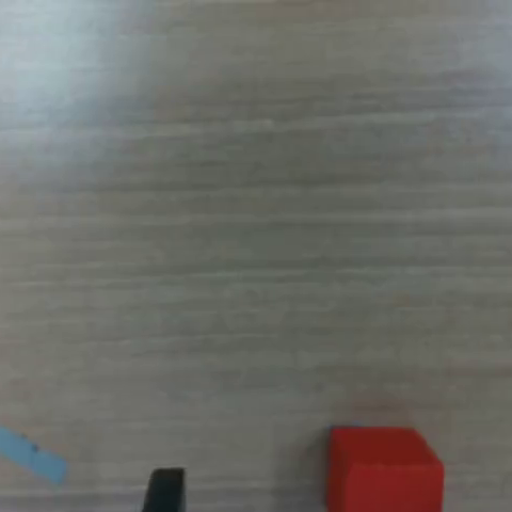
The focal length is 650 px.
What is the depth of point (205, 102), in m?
0.18
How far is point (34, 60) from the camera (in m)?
0.18
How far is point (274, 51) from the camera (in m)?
0.18
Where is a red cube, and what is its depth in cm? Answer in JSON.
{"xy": [384, 469], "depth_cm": 16.3}
